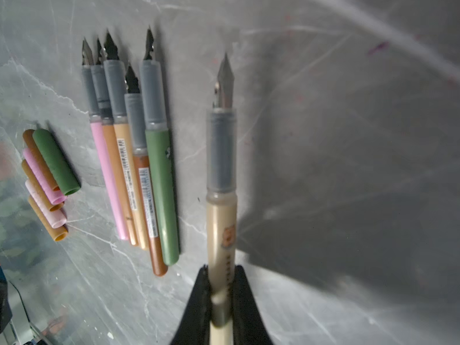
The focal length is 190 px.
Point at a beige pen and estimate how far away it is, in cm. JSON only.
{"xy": [220, 315], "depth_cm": 8.0}
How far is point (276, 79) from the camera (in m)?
0.07
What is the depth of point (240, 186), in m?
0.09
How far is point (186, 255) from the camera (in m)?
0.13
